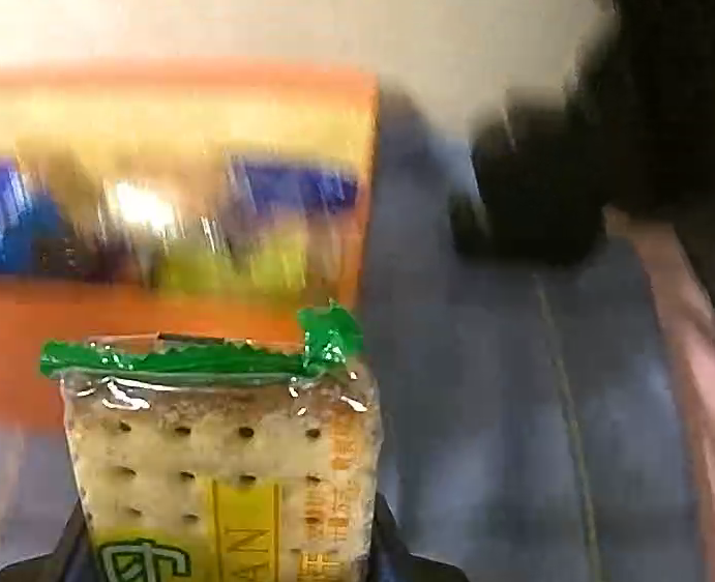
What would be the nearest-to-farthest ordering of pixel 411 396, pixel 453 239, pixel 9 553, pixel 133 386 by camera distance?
pixel 133 386 → pixel 9 553 → pixel 411 396 → pixel 453 239

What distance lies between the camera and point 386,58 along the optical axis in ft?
1.51

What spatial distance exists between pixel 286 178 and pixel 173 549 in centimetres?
33.3

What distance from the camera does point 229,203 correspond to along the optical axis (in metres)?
0.39

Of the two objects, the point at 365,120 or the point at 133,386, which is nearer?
the point at 133,386

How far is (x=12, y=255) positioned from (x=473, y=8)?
1.161 feet

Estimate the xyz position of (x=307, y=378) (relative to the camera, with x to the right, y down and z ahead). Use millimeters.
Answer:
(-7, 13, 92)

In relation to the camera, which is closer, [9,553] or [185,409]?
[185,409]

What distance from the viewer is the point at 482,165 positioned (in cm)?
41.5

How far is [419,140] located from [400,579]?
445 mm

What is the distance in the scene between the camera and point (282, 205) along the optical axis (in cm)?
38.6

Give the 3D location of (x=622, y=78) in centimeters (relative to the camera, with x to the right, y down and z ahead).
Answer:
(17.5, -13.7, 37.3)

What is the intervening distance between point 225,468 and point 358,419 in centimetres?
2.1

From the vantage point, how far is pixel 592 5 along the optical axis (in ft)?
1.39

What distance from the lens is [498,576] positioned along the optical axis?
265 millimetres

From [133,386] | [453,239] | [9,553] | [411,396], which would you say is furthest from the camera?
[453,239]

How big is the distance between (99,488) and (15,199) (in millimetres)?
287

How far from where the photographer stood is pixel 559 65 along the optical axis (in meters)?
0.46

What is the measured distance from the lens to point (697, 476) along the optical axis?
0.30 meters

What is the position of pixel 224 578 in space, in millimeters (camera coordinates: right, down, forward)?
(-21, 47, 95)

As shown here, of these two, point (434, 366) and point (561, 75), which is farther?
point (561, 75)

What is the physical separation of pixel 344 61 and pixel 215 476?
421 mm

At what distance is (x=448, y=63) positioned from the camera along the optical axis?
463mm
